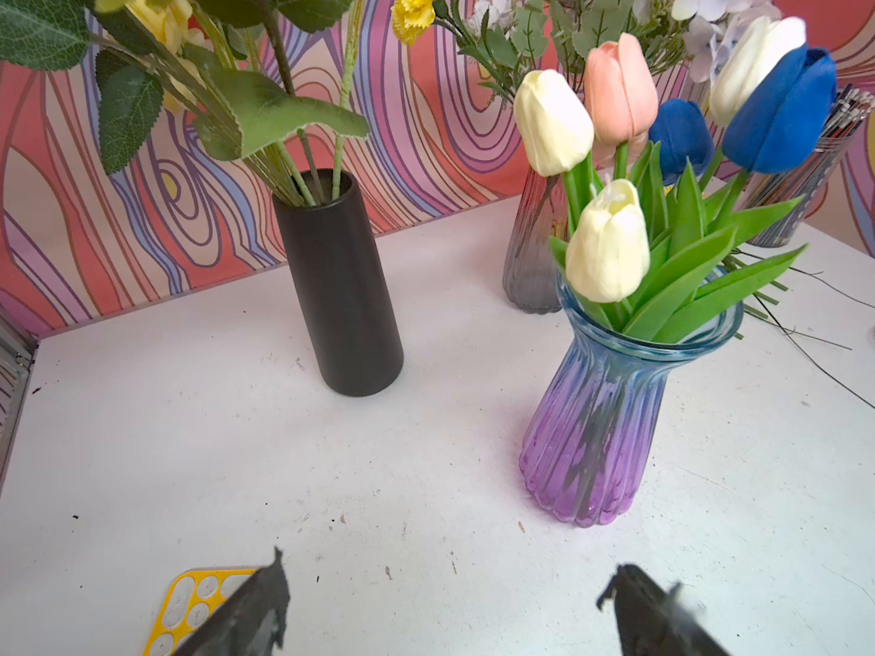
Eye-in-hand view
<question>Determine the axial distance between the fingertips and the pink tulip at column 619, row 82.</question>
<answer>6.7 in</answer>
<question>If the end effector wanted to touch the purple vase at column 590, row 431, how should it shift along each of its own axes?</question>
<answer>4.0 in to the right / 3.3 in down / 6.8 in forward</answer>
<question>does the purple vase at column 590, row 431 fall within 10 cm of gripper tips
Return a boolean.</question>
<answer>false</answer>
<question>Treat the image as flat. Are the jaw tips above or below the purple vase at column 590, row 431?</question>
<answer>below</answer>
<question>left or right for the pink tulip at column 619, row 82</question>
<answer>right</answer>
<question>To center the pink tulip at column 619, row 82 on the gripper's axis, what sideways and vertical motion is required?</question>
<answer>3.3 in to the right / 4.4 in up</answer>
